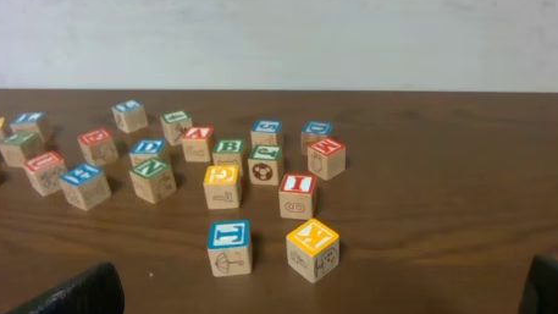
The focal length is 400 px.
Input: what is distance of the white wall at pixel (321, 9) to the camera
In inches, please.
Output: About 21.8 in
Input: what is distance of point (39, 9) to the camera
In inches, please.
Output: About 24.2 in
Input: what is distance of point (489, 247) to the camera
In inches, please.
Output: About 12.6 in
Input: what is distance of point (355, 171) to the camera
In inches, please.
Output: About 16.8 in
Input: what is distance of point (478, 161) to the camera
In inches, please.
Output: About 16.7 in
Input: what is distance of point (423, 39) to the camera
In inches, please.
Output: About 21.8 in
